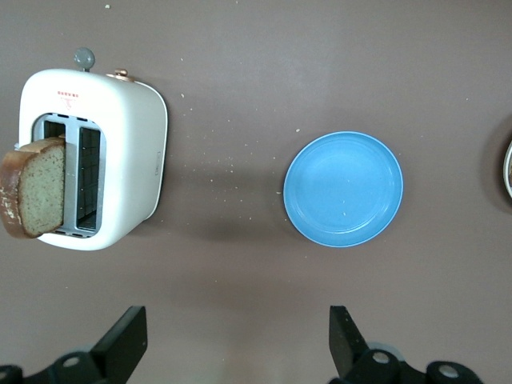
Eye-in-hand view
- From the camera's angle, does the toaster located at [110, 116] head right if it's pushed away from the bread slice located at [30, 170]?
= yes
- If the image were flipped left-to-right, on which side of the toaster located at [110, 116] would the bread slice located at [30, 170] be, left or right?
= right
